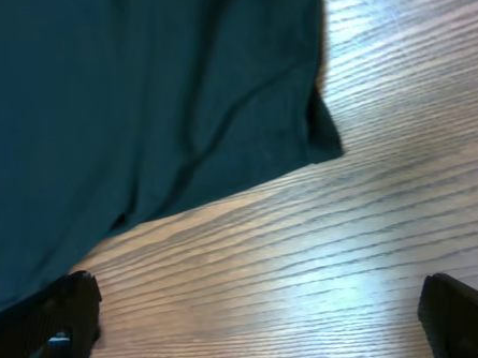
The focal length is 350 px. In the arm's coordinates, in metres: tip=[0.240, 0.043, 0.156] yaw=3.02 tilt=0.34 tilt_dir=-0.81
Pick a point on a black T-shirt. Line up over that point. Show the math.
Black T-shirt: pixel (119, 102)
Spot straight below the gripper: (320, 165)
Offset right in the picture ≈ -0.165 m
Offset up in the picture ≈ 0.041 m
Picture right, in the arm's axes = (cos(yaw), sin(yaw)) = (cos(3.02), sin(3.02)) = (-0.993, 0.121)
Picture up, in the arm's axes = (-sin(yaw), cos(yaw)) = (-0.121, -0.993)
Move = offset right * picture right + offset up * picture up = -0.165 * (-0.993, 0.121) + 0.041 * (-0.121, -0.993) = (0.159, -0.061) m
New position = tip + move = (0.240, 0.043) + (0.159, -0.061) = (0.399, -0.018) m
Length of the move = sqrt(0.159^2 + (-0.061)^2) = 0.170 m
Already lined up (within 0.02 m)? 0.170 >= 0.02, so no
